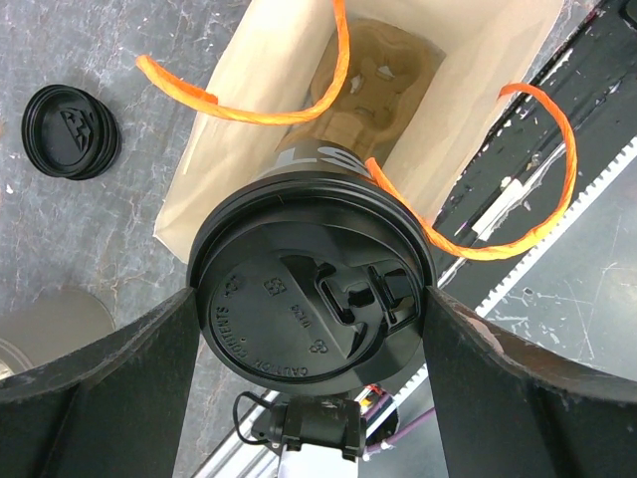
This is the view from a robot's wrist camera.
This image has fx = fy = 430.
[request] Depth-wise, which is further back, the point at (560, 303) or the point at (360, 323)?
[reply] the point at (560, 303)
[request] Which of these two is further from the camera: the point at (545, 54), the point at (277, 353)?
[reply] the point at (545, 54)
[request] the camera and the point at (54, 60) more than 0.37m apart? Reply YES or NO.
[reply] YES
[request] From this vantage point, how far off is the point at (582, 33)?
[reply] about 0.437m
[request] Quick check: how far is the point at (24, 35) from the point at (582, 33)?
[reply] about 0.591m
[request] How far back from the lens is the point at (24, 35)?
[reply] about 0.464m
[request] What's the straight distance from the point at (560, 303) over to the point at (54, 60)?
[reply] about 0.623m
